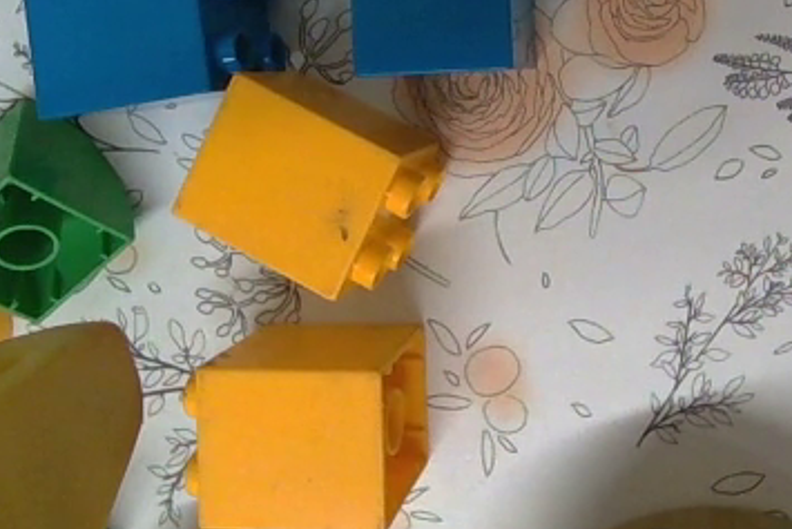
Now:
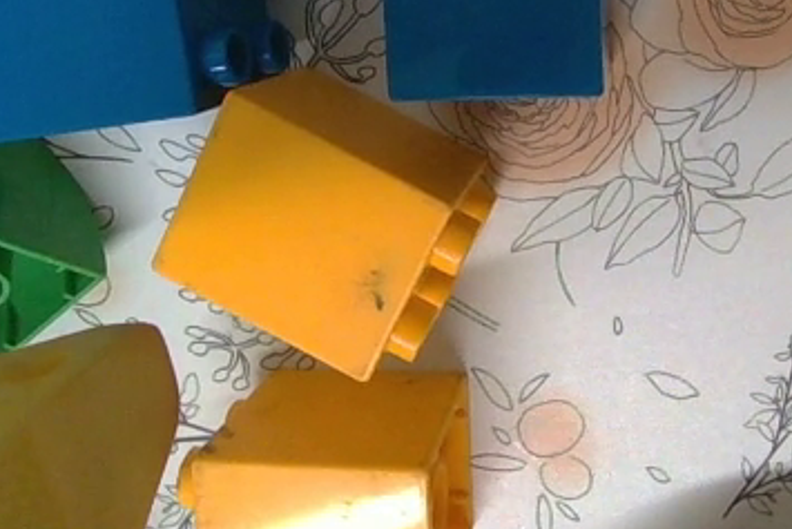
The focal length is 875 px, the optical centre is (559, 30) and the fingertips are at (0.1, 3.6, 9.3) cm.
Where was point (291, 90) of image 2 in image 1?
[283, 78]
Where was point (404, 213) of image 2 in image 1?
[364, 163]
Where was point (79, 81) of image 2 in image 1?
[124, 67]
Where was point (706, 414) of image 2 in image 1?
[619, 355]
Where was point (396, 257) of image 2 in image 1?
[357, 199]
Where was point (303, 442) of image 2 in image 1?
[285, 360]
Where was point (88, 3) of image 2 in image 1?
[133, 8]
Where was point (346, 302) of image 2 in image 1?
[319, 235]
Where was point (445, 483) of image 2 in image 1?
[401, 409]
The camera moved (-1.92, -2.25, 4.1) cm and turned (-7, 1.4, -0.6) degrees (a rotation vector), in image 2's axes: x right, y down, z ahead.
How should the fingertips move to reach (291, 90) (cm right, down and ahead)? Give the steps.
Same point in image 1: (283, 78)
Lens distortion: small
Corrected for the turn = (283, 78) rotated by (7, -1.4, 0.6) degrees = (259, -32)
Disparity in y = -32 - 90 = -122 px
Pixels from centre = -32 - 30 = -62 px
Depth = (focal length * move down - pixels from centre * move ahead) / disparity = (875 * (-2.25) - (-62) * 4.1) / (-122) = (-1968.75 - (-254.2)) / (-122) = -1714.55 / (-122) = 14.1 cm
Right of the camera = (x - centre x) * depth / focal length = (291 - 559) * 14.1 / 875 = -4.3 cm
Down from the camera = (y - centre y) * depth / focal length = (90 - 30) * 14.1 / 875 = 1.0 cm
Offset = (right, down, depth) - fingertips = (-4.3, 1.0, 14.1) - (0.1, 3.6, 9.3) = (-4.4, -2.6, 4.8) cm
Between the fingers? no
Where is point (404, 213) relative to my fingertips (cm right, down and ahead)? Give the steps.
Same point in image 1: (364, 163)
Lens distortion: small
Corrected for the turn = (364, 163) rotated by (7, -1.4, 0.6) degrees = (343, 53)
Disparity in y = 53 - 213 = -160 px
Pixels from centre = 53 - 30 = 23 px
Depth = (focal length * move down - pixels from centre * move ahead) / disparity = (875 * (-2.25) - 23 * 4.1) / (-160) = (-1968.75 - 94.3) / (-160) = -2063.05 / (-160) = 12.9 cm
Right of the camera = (x - centre x) * depth / focal length = (404 - 559) * 12.9 / 875 = -2.3 cm
Down from the camera = (y - centre y) * depth / focal length = (213 - 30) * 12.9 / 875 = 2.7 cm
Offset = (right, down, depth) - fingertips = (-2.3, 2.7, 12.9) - (0.1, 3.6, 9.3) = (-2.4, -0.9, 3.6) cm
Between the fingers? no
